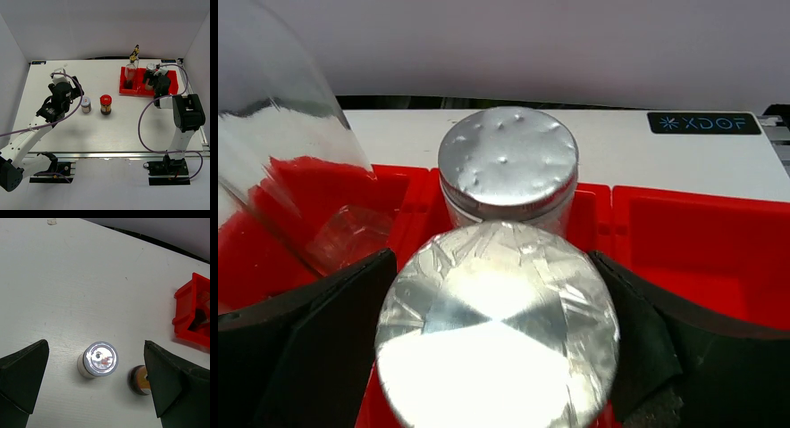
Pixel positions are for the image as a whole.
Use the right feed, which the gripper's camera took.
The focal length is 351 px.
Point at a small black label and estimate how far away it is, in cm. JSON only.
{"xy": [703, 122], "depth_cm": 36.5}
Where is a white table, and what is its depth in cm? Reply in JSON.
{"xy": [398, 131], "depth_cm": 37.4}
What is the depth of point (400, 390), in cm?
7.6
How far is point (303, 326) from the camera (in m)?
0.083
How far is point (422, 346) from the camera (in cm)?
8.2
